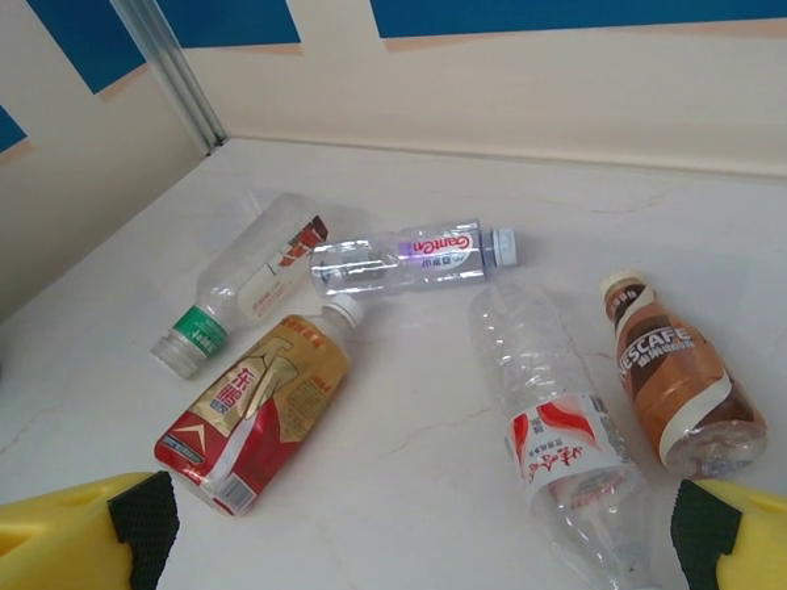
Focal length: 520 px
Left of the end effector or right of it, where's the brown bottle @ (702, 423)?
(1) right (2) left

(1) right

What's the remaining forward stroke to the purple-labelled bottle @ (442, 255)?
(1) 34 cm (2) 63 cm

(1) 34 cm

Sighting down the gripper, is the purple-labelled bottle @ (442, 255) within 5 cm of that line?
(1) Yes (2) No

(2) No

Robot self-check: advance 21 cm in gripper direction; still short of the brown bottle @ (702, 423)?
(1) No (2) Yes

(1) No

